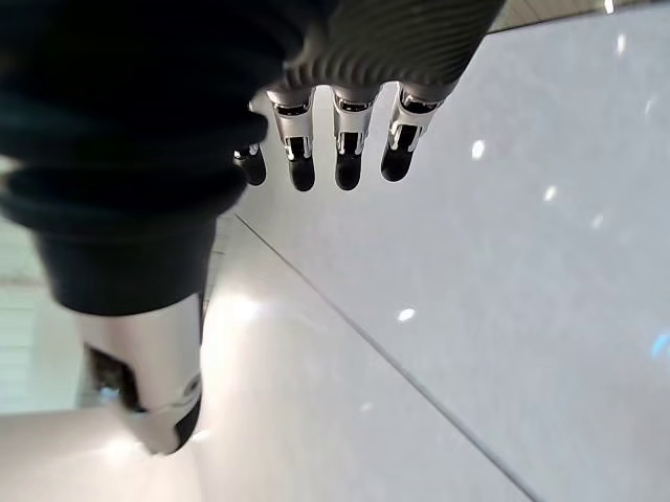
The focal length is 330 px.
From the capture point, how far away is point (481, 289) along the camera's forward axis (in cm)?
53.2

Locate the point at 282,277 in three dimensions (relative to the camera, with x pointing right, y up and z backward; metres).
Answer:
(-0.115, -0.033, -1.026)

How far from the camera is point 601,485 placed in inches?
14.83

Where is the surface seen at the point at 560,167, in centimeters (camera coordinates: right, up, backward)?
(33.3, 13.7, -45.6)

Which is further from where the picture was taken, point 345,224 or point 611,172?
point 345,224

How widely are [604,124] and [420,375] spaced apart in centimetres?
46.0

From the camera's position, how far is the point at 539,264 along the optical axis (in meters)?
0.470

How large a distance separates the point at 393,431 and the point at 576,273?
0.416 m

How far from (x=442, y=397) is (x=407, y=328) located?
0.132 meters

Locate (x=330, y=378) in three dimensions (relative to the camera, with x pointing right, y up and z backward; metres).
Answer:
(0.027, -0.269, -0.798)

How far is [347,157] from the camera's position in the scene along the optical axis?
7.12 inches

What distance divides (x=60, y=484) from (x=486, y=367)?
59.37 inches

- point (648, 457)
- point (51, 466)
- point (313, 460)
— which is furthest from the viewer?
point (51, 466)

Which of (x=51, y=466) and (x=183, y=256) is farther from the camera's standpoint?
(x=51, y=466)

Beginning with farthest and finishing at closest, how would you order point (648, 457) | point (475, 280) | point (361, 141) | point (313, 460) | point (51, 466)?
point (51, 466), point (313, 460), point (475, 280), point (648, 457), point (361, 141)

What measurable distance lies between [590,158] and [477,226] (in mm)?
165

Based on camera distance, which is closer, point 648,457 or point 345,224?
point 648,457

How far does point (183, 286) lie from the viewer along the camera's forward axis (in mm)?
65

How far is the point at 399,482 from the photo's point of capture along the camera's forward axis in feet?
1.994

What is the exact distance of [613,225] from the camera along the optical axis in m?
0.406

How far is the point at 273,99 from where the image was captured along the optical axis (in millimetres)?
136

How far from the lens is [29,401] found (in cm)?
127.7

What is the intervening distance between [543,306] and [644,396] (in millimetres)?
141
